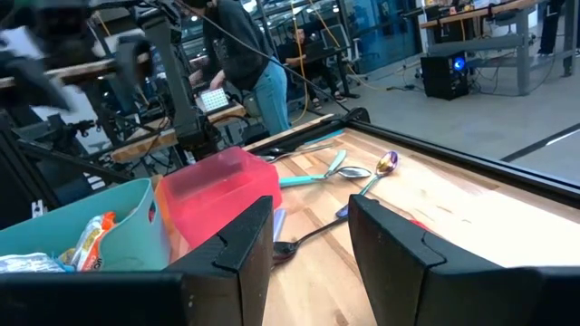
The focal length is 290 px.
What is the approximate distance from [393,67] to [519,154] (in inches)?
144.68

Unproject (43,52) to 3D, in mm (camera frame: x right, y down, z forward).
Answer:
(-290, -130, 347)

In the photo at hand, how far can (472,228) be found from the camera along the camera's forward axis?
1.089 feet

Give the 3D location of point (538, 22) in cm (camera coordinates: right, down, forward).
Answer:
(245.5, -136.2, 286.5)

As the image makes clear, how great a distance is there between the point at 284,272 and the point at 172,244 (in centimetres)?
24.0

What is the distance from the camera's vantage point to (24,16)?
0.356 metres

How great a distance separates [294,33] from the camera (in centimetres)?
436.3

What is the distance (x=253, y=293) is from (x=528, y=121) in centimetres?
299.8

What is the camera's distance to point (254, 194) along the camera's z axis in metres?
0.491

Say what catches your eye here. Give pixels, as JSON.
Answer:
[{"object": "translucent pink plastic tub", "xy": [222, 196]}]

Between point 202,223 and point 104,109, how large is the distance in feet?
6.065

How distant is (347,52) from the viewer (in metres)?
4.979

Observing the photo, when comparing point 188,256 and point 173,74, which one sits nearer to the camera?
point 188,256

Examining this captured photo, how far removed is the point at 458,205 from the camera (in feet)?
1.234

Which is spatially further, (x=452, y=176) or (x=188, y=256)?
(x=452, y=176)

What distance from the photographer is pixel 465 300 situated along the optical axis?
5.1 cm

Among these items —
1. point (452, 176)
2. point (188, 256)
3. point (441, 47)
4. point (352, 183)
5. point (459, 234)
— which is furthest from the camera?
point (441, 47)

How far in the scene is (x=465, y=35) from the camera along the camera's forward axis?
11.109ft
